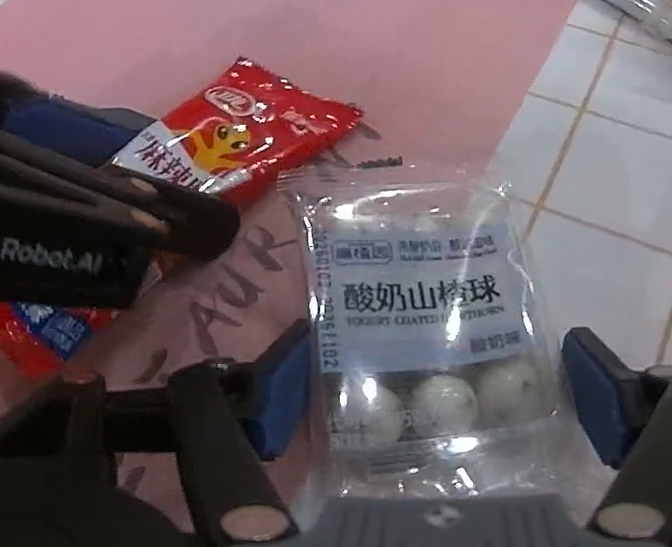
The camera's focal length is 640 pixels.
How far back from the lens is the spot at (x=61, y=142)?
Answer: Approx. 0.181 meters.
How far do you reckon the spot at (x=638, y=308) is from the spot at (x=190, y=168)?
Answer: Approx. 0.139 meters.
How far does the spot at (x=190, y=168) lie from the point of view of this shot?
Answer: Approx. 0.193 meters.
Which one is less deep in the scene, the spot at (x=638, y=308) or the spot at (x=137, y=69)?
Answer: The spot at (x=638, y=308).
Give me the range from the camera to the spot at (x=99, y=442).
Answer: Approx. 0.077 meters.
